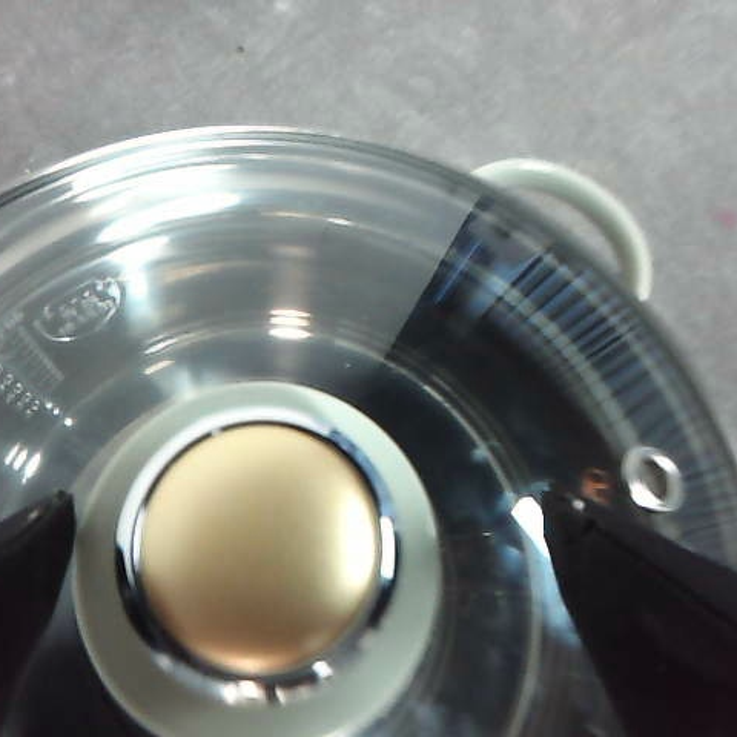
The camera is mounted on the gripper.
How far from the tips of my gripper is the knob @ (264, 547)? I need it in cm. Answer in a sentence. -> The straight-line distance between the gripper tips and the knob @ (264, 547) is 2.3 cm.
